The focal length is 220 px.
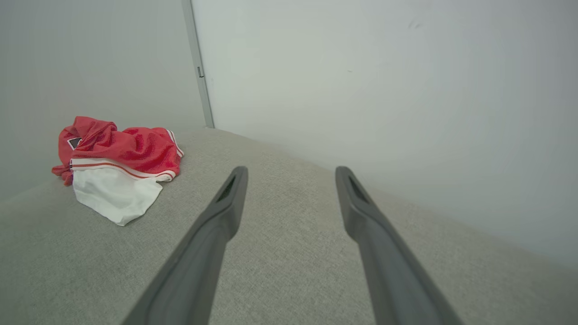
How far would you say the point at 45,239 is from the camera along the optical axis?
0.27 meters

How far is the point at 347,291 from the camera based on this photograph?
217mm

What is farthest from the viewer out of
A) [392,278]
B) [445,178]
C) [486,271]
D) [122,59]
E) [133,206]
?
[122,59]

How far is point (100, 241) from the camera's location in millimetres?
264

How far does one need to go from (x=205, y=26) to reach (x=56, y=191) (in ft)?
1.99

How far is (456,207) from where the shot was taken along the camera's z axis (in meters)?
0.45

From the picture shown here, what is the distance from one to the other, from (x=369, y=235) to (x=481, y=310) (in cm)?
24.0

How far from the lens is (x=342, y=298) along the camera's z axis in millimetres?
211

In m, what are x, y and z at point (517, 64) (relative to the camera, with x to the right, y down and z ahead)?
(0.350, -0.145, 0.316)

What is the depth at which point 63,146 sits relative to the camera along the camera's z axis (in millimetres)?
366

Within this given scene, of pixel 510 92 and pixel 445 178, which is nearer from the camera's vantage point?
pixel 510 92

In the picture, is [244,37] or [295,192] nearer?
[295,192]

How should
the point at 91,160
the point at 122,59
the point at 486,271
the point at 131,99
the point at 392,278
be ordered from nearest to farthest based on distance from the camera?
1. the point at 392,278
2. the point at 486,271
3. the point at 91,160
4. the point at 122,59
5. the point at 131,99

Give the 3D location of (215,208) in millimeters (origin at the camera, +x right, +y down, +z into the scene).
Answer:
(-27, 18, 81)

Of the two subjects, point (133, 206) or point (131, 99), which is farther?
point (131, 99)

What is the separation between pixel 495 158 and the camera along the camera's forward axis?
376mm

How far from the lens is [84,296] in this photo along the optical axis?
21.0 cm

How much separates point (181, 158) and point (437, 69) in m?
0.50

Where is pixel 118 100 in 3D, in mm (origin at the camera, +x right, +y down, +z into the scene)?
(-481, -168, 612)

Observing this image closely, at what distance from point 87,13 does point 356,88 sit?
2.167 feet

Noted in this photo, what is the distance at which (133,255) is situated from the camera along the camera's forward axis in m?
0.25

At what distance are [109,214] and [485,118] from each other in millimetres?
608

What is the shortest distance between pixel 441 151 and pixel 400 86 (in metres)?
0.15
